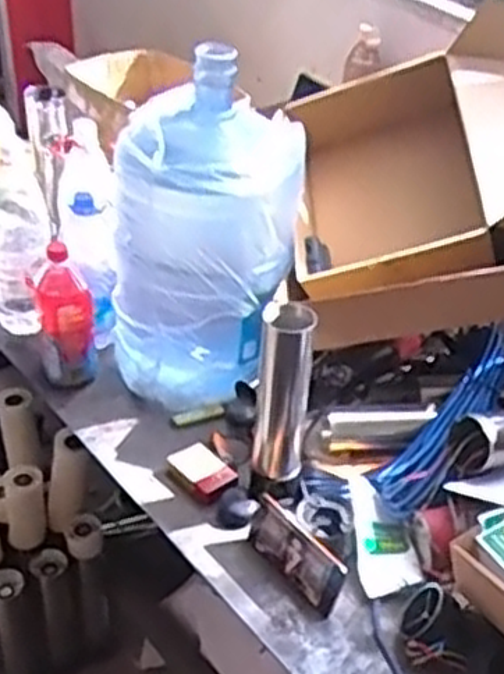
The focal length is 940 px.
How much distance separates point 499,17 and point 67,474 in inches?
40.56

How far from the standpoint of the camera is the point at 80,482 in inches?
66.12

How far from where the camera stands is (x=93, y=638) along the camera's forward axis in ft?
5.803

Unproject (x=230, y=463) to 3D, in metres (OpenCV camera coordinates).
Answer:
(-0.031, 0.182, 1.347)

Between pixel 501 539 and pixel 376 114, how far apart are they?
76.8 centimetres

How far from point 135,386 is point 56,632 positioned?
1.830 feet

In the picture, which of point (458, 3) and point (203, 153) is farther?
point (458, 3)

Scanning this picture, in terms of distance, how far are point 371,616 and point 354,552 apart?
0.282ft

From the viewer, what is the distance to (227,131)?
136.7 centimetres

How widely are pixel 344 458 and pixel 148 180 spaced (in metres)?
0.464

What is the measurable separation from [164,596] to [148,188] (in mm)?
873

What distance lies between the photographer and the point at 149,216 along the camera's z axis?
4.385ft

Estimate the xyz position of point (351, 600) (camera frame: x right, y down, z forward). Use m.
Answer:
(0.124, 0.330, 1.145)

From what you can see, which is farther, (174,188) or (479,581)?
(174,188)

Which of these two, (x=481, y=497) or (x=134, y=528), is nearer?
(x=481, y=497)

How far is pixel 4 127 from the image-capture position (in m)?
1.955

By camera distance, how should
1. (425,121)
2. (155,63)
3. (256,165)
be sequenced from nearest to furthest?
(256,165) < (425,121) < (155,63)

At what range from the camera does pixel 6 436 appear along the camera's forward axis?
1.801 metres

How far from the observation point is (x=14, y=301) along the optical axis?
5.277ft

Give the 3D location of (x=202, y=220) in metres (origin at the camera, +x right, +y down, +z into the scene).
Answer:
(-0.066, -0.156, 1.314)

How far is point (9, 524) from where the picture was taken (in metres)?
1.657

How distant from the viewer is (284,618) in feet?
3.663

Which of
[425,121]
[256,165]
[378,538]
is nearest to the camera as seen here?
[378,538]
